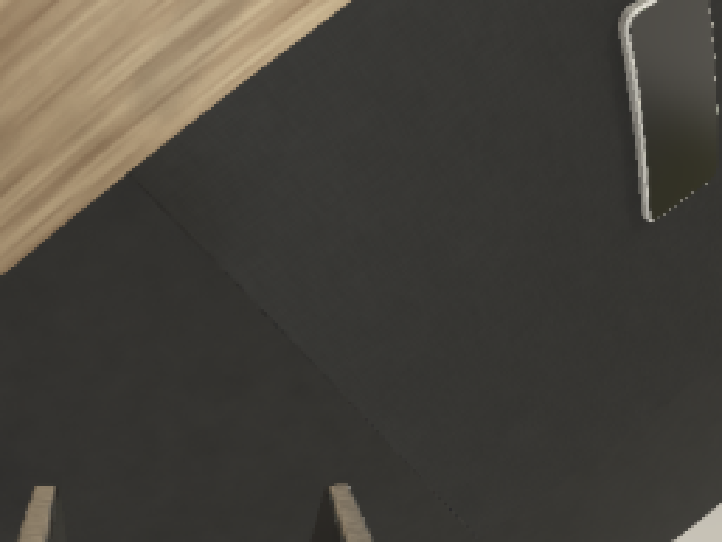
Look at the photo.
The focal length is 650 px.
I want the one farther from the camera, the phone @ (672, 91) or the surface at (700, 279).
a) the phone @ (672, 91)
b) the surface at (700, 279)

b

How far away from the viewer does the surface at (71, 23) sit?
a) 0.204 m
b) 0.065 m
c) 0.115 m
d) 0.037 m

a

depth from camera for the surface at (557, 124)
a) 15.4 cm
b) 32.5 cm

b

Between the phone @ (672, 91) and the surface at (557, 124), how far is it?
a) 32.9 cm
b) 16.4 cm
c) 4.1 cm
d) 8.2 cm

d

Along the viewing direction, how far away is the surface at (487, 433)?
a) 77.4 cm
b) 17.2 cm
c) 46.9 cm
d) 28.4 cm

c

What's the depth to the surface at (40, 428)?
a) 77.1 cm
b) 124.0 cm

b

